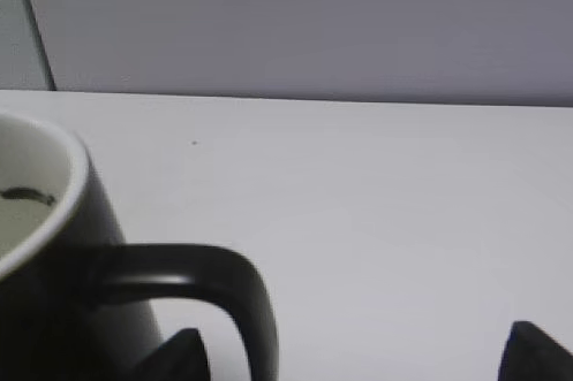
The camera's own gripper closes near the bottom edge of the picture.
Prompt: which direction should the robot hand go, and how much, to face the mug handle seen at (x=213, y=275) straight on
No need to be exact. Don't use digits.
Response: Three centimetres to the left, then two centimetres up.

